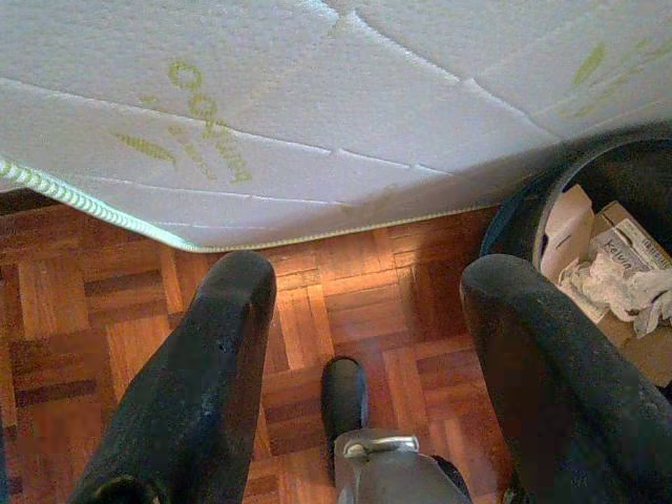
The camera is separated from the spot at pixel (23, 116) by 20 centimetres.
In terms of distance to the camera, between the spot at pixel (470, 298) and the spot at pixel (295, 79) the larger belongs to the spot at pixel (295, 79).
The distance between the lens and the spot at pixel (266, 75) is 20 centimetres.
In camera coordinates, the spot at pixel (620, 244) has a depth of 56 centimetres.
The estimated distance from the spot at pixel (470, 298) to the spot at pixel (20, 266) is 77 centimetres.
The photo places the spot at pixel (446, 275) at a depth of 68 centimetres.
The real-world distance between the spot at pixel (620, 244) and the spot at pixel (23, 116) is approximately 63 centimetres.
